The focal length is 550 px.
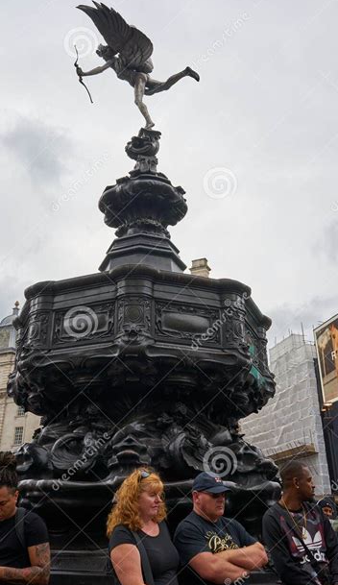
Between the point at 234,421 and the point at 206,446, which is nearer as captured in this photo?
the point at 206,446

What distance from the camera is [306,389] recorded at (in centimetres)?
3113

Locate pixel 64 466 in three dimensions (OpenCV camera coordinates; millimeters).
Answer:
(-926, 1539, 4915)

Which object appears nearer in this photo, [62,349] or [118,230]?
[62,349]

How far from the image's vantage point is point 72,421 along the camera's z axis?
217 inches

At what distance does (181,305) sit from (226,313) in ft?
1.57

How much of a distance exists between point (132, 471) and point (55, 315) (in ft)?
5.91

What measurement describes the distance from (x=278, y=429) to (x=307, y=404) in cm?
261

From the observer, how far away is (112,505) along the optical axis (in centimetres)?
457

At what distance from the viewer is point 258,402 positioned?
646cm

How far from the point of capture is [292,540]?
308 cm

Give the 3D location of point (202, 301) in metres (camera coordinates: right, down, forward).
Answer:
(0.33, 0.09, 5.57)

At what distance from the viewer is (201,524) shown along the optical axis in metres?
2.99

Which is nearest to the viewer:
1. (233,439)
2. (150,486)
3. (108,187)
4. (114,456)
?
(150,486)

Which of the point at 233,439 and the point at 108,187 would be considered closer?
the point at 233,439

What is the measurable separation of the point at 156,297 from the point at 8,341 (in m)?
48.4

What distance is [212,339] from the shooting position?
17.8ft

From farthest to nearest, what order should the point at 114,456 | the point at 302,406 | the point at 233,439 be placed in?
the point at 302,406, the point at 233,439, the point at 114,456

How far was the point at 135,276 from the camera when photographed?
17.5 ft

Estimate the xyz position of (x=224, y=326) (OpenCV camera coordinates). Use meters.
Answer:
(0.55, 0.33, 5.51)

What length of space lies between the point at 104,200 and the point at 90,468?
11.2 feet

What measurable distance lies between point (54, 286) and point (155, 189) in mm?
1948

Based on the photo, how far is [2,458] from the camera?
361 centimetres
